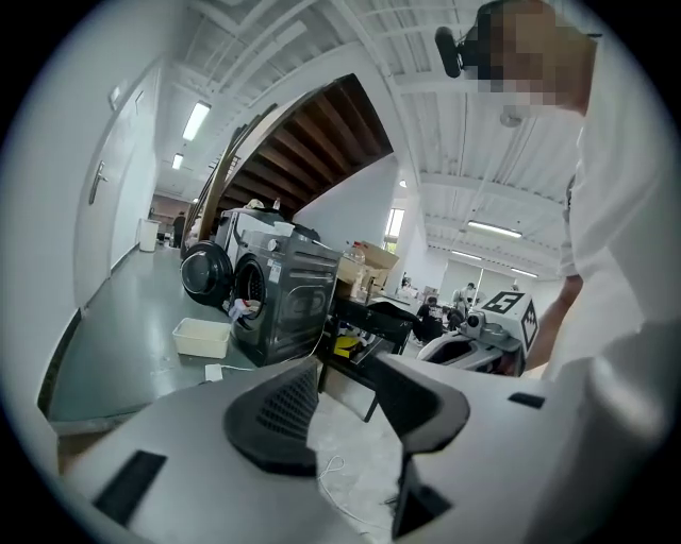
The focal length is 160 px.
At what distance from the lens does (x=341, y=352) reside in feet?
3.929

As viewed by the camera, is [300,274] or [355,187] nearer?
[300,274]

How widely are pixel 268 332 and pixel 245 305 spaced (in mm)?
274

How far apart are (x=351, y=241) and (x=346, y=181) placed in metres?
0.994

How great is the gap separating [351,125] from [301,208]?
5.050ft

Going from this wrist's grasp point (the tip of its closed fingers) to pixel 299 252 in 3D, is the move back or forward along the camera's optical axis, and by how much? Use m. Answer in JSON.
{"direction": "forward", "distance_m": 0.758}

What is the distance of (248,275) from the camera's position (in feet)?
3.639

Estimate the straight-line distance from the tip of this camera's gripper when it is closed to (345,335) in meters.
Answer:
1.465

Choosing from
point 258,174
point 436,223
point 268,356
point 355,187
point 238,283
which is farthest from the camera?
point 436,223

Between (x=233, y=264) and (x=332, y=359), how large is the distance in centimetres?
121.8

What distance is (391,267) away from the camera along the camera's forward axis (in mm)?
1843

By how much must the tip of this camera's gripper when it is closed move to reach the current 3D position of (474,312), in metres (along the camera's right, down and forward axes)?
(0.199, 0.007, 0.093)

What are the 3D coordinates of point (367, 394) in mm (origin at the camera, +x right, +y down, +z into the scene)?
(253, 1101, 1255)

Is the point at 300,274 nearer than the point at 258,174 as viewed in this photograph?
Yes

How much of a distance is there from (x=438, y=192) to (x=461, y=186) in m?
0.669

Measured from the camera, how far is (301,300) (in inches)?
38.68

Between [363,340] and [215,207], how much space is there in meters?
2.575

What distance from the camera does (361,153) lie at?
197.2 centimetres

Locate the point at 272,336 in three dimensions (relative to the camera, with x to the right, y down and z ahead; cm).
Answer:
(-38.5, 35.8, 85.5)

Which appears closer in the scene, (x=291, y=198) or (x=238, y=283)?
(x=238, y=283)

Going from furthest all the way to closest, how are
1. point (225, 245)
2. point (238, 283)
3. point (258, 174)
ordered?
point (258, 174), point (225, 245), point (238, 283)

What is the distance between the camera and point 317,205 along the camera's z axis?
2.536m

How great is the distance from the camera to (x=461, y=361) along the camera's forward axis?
0.480ft

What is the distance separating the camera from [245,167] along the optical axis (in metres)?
1.622

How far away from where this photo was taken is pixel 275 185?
2110 mm

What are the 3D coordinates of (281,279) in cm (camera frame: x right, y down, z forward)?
(-30.4, 3.0, 81.1)

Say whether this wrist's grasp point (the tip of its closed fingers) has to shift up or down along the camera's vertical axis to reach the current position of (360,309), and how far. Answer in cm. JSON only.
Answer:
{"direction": "down", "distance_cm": 17.4}
